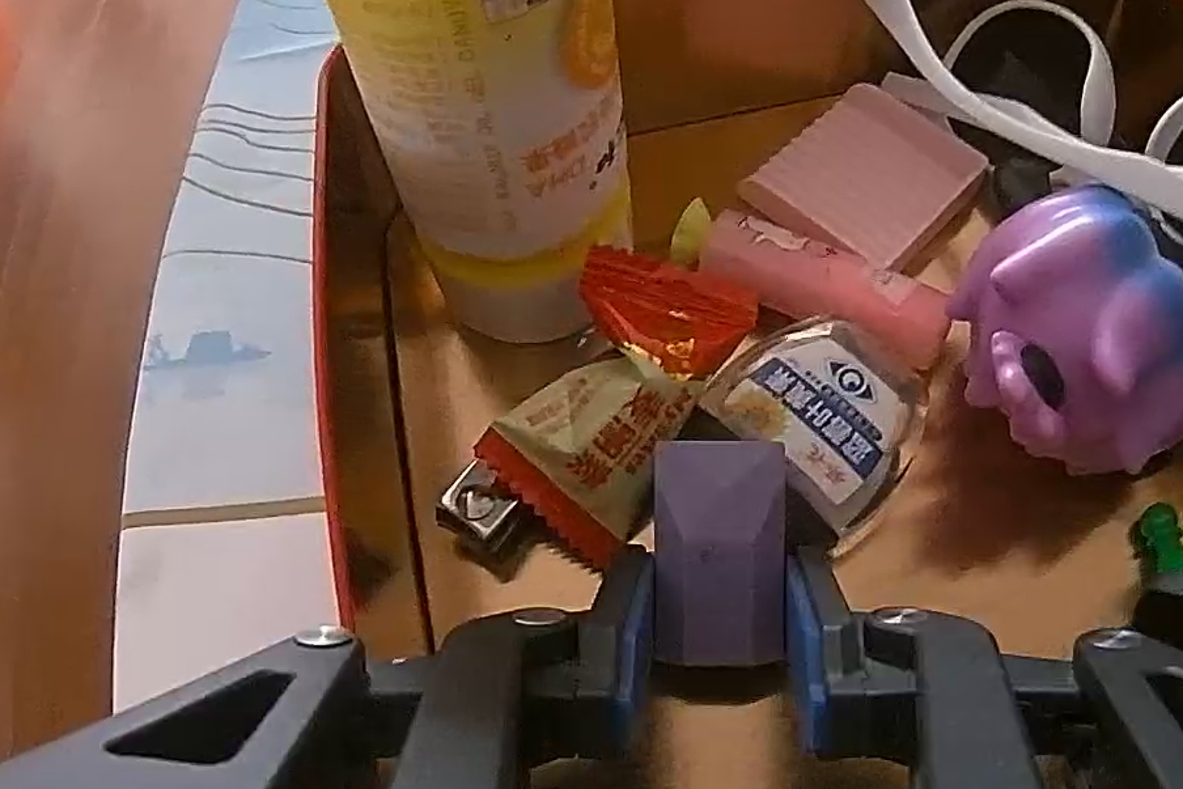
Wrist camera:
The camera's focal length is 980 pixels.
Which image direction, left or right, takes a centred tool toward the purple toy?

right

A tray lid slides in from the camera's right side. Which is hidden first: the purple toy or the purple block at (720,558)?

the purple toy

